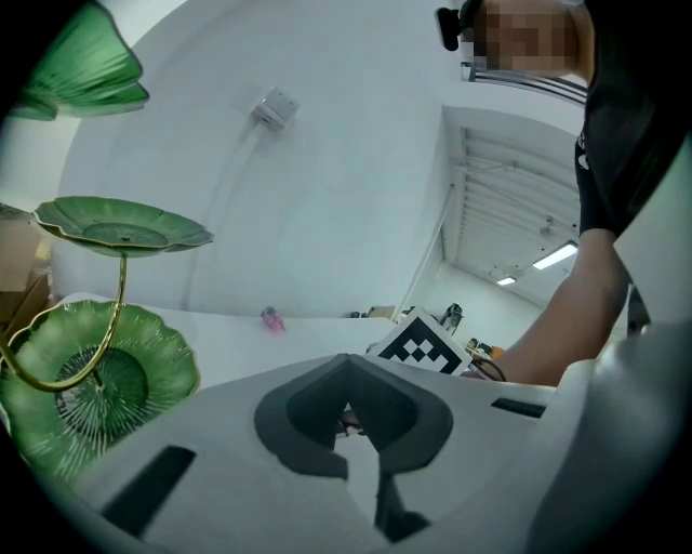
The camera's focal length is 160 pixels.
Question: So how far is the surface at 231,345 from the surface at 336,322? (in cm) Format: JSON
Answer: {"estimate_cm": 37.5}

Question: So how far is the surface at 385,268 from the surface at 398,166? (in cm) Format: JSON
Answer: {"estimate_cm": 66.3}

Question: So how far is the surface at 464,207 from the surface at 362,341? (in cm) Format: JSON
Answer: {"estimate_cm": 305.1}

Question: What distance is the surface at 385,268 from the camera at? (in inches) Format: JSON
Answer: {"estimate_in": 44.9}

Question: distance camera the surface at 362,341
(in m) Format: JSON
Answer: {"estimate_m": 0.527}

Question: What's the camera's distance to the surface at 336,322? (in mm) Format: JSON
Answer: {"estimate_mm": 581}

